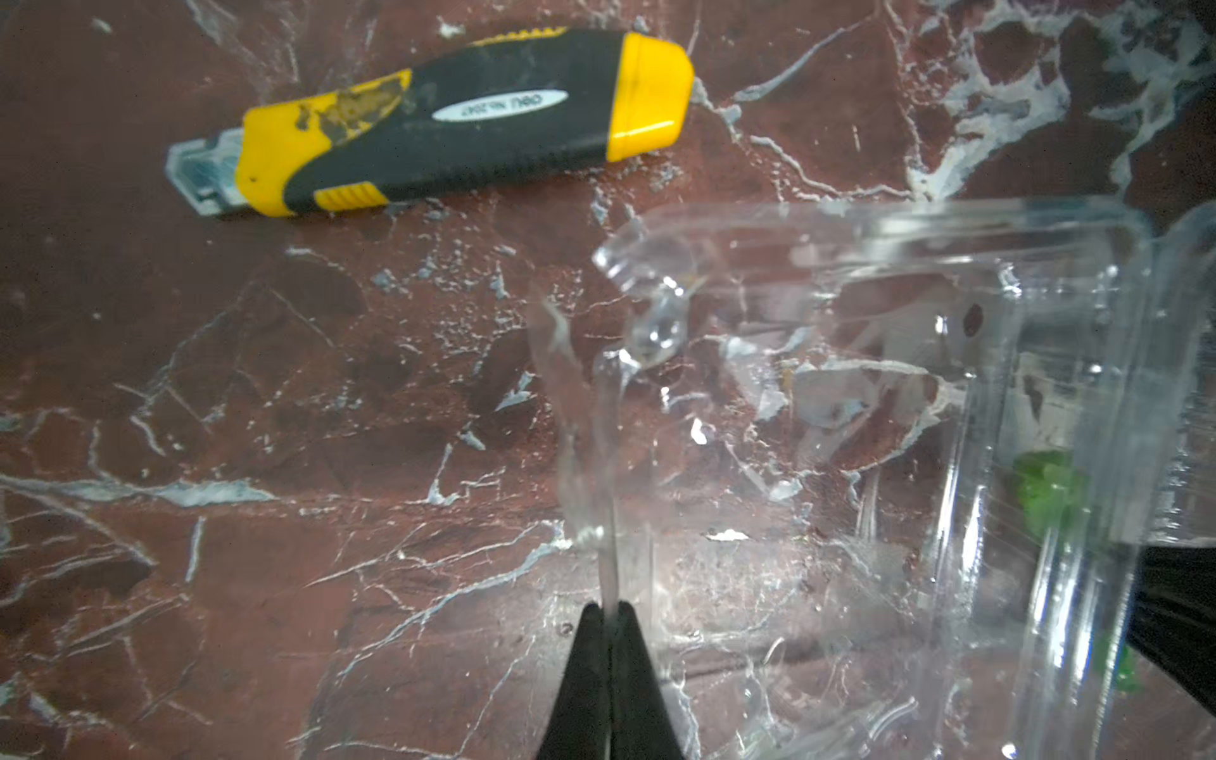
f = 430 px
the yellow utility knife long side: 16 centimeters
nearer to lens (the container / the yellow utility knife): The yellow utility knife
the container at (859, 362)–the yellow utility knife at (542, 101) distance: 14 centimeters
